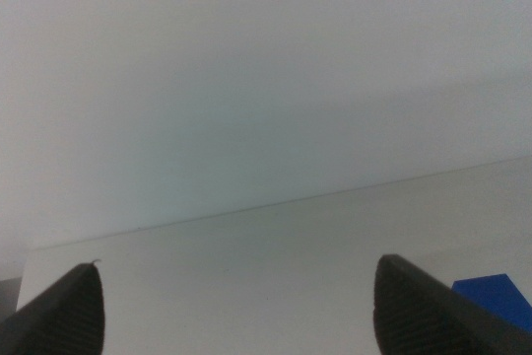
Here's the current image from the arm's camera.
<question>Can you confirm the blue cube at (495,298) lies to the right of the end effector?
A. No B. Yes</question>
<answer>B</answer>
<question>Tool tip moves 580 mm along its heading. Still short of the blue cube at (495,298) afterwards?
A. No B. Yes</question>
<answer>A</answer>
